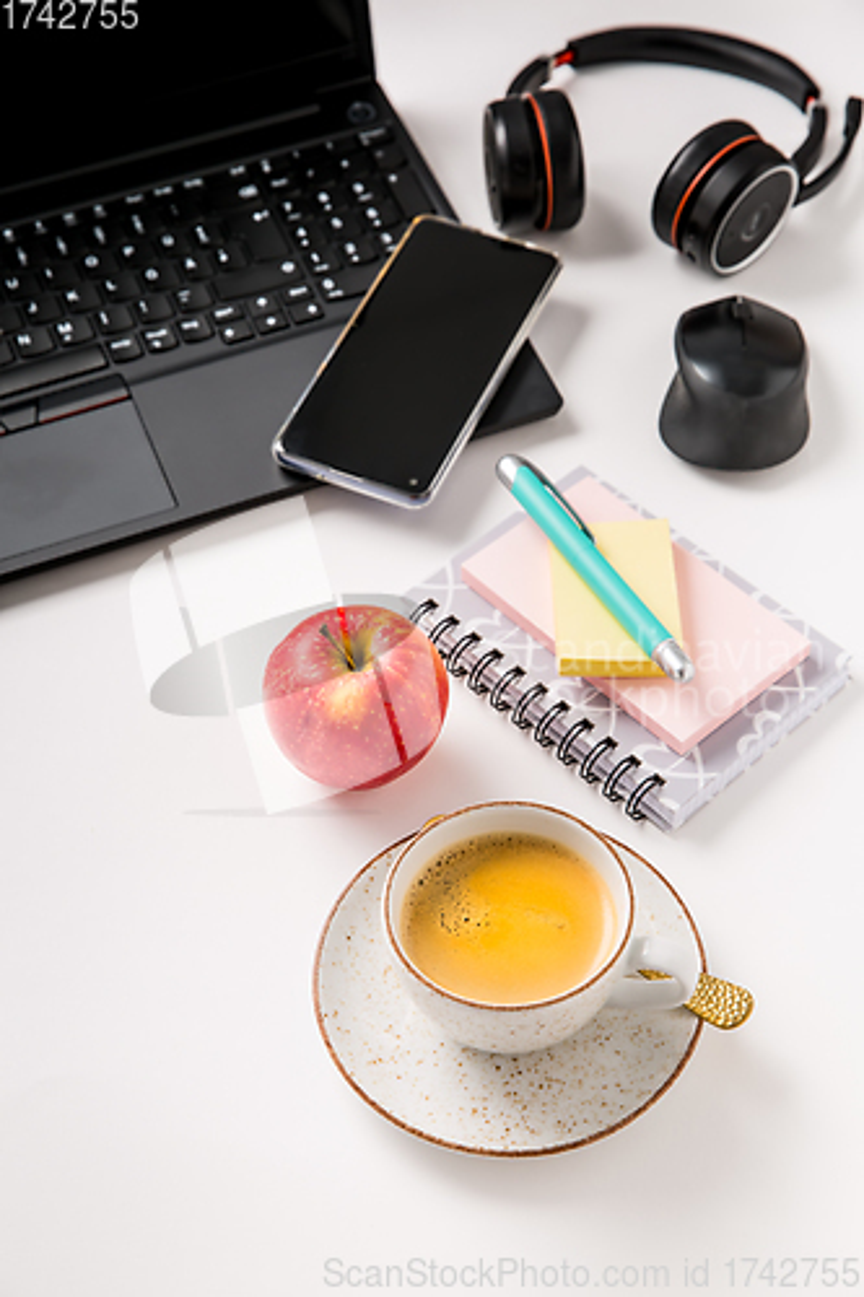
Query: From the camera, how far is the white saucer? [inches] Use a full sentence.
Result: The range from the camera to the white saucer is 26.1 in.
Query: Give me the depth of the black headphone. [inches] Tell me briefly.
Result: The camera depth at the black headphone is 34.7 in.
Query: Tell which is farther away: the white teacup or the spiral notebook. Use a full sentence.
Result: Ranking the white teacup and the spiral notebook by depth, the farther comes out as the spiral notebook.
